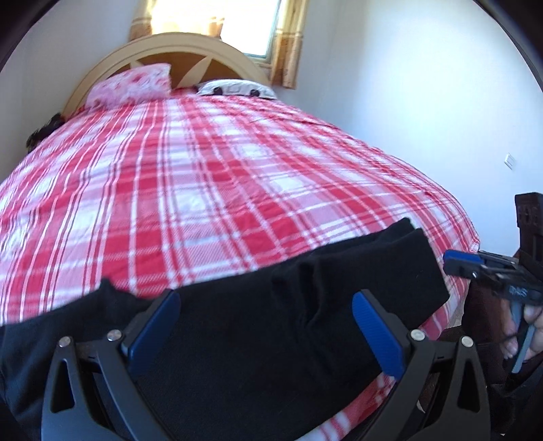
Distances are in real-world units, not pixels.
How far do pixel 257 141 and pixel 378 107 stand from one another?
1634 millimetres

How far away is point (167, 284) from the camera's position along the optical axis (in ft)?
0.588

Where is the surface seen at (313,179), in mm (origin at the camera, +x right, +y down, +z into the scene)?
(89, -96, 362)

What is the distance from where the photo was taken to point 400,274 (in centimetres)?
20.9

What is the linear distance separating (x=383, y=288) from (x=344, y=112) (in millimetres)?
2102

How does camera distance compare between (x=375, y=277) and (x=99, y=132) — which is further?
(x=99, y=132)

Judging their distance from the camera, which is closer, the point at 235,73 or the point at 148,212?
the point at 148,212

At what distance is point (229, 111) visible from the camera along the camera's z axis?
75.4 cm

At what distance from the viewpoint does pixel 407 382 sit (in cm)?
3.8

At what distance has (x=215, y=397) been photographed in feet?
0.363

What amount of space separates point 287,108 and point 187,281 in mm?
1245

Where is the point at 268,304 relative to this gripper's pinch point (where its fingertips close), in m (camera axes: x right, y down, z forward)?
(0.004, 0.028, 0.041)

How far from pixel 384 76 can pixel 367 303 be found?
209.6cm

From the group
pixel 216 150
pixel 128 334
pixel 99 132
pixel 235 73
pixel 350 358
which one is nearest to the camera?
pixel 128 334

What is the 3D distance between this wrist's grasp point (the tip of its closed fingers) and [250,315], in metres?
0.047

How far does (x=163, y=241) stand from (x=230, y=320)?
4.90 inches

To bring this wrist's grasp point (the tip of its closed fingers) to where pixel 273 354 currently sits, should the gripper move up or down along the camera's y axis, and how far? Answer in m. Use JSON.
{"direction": "down", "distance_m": 0.061}

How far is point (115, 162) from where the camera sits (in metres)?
0.316

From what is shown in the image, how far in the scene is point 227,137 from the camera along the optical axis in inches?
19.58

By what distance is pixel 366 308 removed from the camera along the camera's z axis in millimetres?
92

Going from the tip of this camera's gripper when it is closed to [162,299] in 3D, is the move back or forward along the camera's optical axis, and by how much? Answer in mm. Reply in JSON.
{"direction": "back", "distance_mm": 39}

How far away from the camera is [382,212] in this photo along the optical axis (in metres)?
0.298

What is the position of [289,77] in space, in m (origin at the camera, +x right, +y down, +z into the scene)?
(0.227, -1.400, 1.487)

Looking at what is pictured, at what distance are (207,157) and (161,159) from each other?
3.73 inches

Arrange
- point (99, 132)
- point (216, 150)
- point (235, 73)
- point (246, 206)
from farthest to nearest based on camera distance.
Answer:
1. point (235, 73)
2. point (99, 132)
3. point (216, 150)
4. point (246, 206)

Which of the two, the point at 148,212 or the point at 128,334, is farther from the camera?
the point at 148,212

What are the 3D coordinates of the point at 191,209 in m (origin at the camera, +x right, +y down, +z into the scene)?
(-0.100, -0.031, 0.268)
